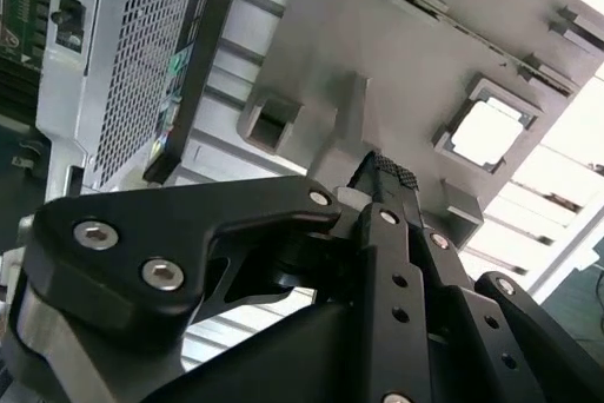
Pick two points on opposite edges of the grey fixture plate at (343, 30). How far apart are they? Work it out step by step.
Actual size ~ 21.7 cm
Edges: (289, 3), (552, 124)
Apparent size = sqrt((552 - 289)**2 + (124 - 3)**2) = 289 px
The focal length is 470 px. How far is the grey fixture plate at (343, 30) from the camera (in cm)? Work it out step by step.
Distance from the camera = focal length * actual size / apparent size = 470 * 21.7 / 289 = 35.3 cm
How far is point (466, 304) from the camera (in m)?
0.100
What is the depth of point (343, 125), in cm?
27.5
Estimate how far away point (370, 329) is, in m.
0.078
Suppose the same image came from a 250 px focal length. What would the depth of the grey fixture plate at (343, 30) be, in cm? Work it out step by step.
Distance from the camera = focal length * actual size / apparent size = 250 * 21.7 / 289 = 18.8 cm
